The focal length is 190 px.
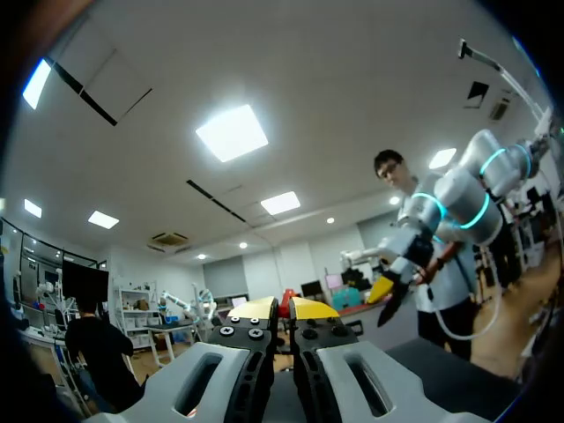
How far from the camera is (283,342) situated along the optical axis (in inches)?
70.95

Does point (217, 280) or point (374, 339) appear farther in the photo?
point (217, 280)

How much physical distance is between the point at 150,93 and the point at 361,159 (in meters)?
2.90

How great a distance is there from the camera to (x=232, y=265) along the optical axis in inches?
210.68

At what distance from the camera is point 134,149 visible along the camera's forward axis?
140.3cm

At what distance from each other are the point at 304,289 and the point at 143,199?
4.06 metres

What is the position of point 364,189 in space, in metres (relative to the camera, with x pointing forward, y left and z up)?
(3.693, -1.659, 0.612)

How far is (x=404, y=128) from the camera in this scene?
6.898 feet

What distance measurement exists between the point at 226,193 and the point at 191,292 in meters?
4.01

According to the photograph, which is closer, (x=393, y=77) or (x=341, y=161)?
(x=393, y=77)

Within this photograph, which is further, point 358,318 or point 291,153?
point 291,153

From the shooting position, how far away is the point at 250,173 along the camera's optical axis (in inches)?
95.63

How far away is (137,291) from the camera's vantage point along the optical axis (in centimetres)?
310.9

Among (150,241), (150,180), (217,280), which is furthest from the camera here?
(217,280)

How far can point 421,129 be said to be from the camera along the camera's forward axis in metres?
2.13

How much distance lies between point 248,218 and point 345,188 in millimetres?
1991

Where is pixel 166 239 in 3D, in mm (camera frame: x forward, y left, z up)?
(3557, 2664, -478)

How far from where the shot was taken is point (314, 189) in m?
3.27

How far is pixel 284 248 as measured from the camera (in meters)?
5.20

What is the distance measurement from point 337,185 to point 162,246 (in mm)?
4184

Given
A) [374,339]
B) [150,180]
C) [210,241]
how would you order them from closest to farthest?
[374,339], [150,180], [210,241]

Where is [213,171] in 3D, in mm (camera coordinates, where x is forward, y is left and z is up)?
(2183, 912, 586)

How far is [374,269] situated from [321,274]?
154.0cm
